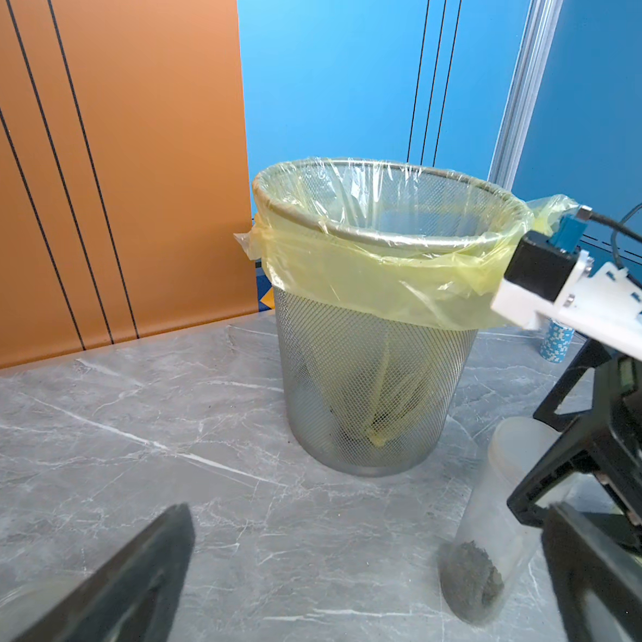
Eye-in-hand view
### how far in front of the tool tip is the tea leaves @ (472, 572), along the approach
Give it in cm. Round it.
The tea leaves @ (472, 572): 11 centimeters.

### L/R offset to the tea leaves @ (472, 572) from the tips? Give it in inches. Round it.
That's 3 inches to the right.

